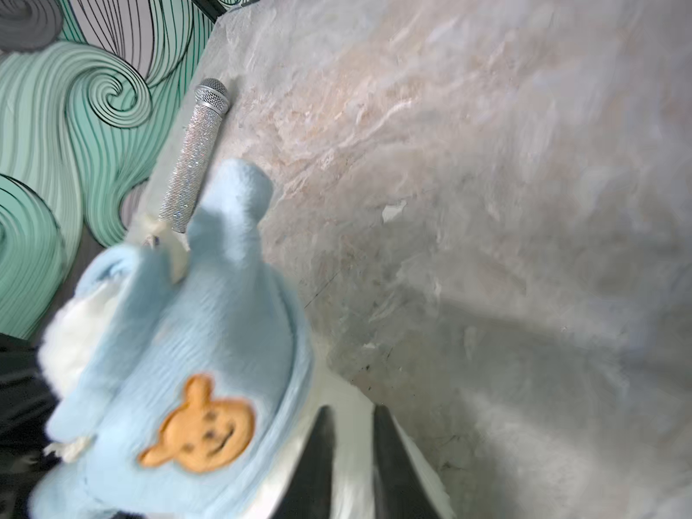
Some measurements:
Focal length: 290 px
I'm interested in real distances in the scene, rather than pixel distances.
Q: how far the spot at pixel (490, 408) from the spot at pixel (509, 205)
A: 13.3 centimetres
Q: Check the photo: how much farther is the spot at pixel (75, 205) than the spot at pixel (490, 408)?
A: 37.0 centimetres
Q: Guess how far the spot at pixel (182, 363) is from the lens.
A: 10.2 centimetres
